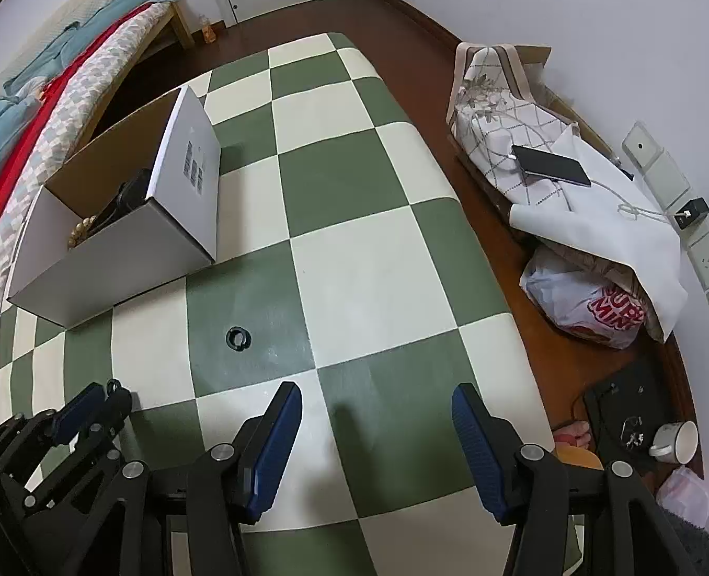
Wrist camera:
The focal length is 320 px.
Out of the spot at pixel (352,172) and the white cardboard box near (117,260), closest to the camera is the white cardboard box near (117,260).
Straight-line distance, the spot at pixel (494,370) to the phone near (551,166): 50cm.
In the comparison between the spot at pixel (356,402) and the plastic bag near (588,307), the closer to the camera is the spot at pixel (356,402).
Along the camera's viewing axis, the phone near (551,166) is 47cm out.
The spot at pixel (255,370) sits 16cm from the camera.
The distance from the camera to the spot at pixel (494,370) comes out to 15cm.
